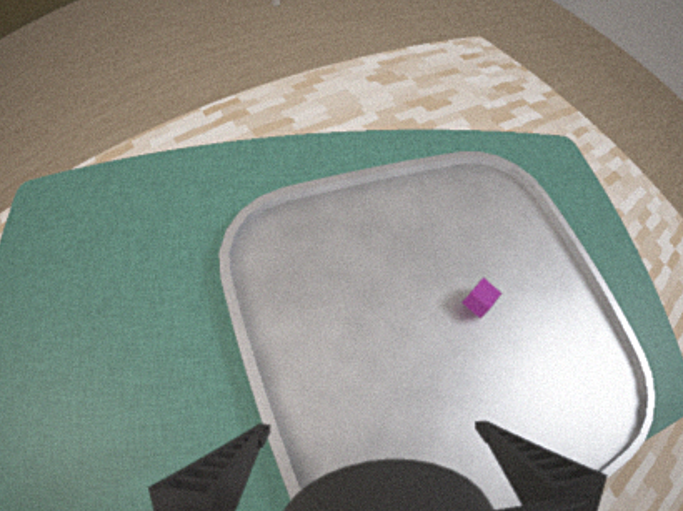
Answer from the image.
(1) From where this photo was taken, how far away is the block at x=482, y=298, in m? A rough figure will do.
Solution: 0.26 m
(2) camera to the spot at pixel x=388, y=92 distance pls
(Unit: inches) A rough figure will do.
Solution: 16 in
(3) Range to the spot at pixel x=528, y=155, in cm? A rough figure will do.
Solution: 38 cm
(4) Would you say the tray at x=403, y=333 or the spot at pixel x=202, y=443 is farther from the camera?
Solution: the tray at x=403, y=333
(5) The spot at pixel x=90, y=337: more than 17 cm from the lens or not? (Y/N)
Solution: Y
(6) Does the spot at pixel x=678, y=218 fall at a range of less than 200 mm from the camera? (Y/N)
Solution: N
